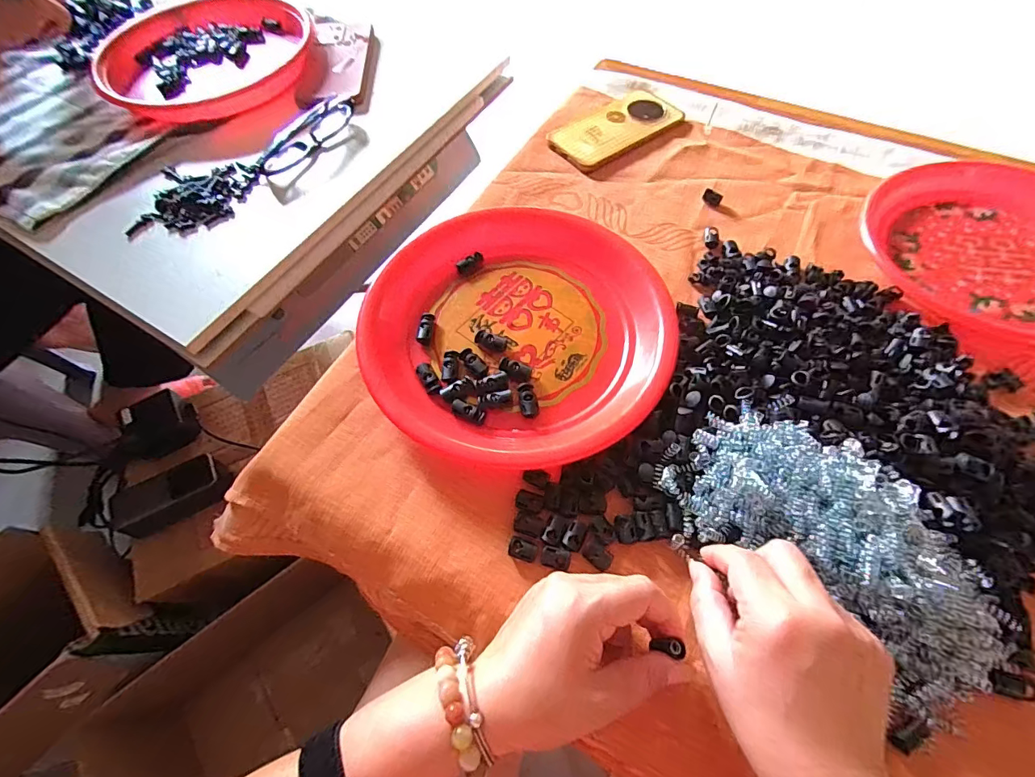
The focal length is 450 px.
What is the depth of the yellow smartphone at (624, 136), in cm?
53.4
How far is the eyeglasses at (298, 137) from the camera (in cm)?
48.9
